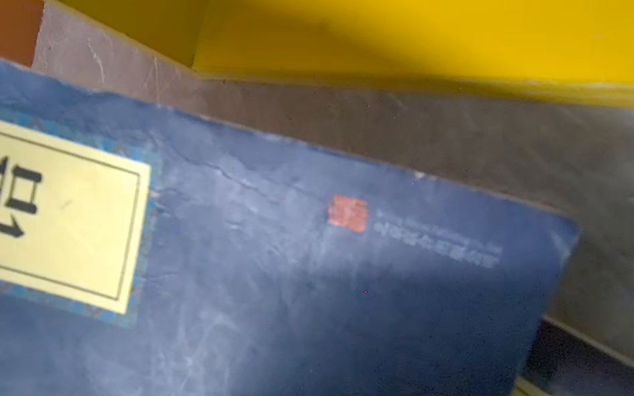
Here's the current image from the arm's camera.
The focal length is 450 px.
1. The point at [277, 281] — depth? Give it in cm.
9.0 centimetres
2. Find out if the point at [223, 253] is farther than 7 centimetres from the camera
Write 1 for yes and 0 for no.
1
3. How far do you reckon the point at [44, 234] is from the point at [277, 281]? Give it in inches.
1.8 inches
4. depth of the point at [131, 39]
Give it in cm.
19.2 centimetres
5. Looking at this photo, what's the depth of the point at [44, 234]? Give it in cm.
8.8 centimetres
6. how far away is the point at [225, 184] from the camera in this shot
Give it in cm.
8.9 centimetres
